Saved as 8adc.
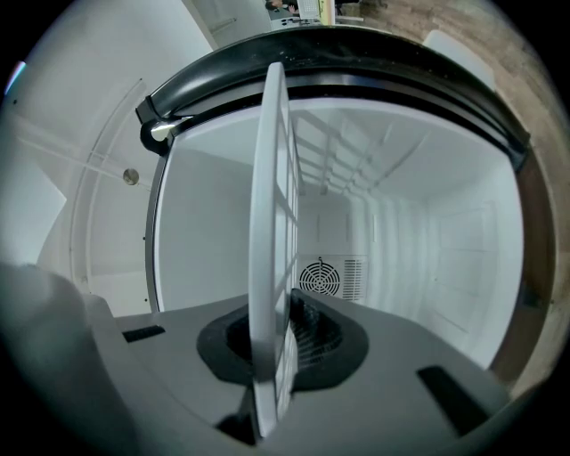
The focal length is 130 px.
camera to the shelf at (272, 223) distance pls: 5.3 cm.
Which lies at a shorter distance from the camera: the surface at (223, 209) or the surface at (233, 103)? The surface at (233, 103).
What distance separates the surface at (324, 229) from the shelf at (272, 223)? 22.1 cm.
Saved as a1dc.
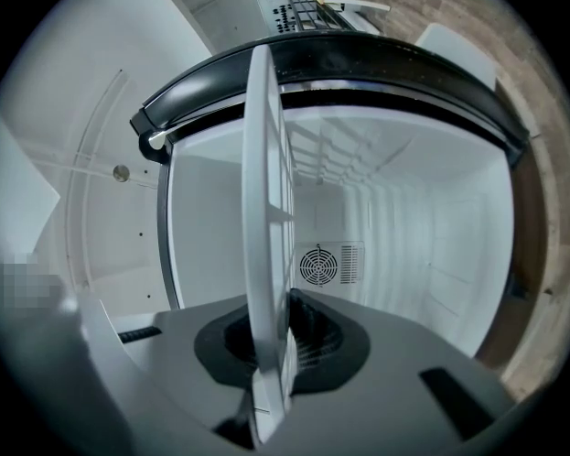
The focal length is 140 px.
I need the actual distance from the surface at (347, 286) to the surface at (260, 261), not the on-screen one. 29.5 cm.
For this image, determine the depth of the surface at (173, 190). 11.3 cm.
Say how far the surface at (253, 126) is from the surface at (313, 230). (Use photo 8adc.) 20.9 cm.
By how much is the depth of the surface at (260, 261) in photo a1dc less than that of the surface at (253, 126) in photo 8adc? 4.1 cm.
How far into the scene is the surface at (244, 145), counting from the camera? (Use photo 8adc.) 11.5 cm.
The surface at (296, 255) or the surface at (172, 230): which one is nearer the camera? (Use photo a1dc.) The surface at (172, 230).
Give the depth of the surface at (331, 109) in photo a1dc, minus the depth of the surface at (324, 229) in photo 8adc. -17.8 cm.
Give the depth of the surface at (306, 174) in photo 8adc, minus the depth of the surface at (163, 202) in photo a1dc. 5.7 cm.
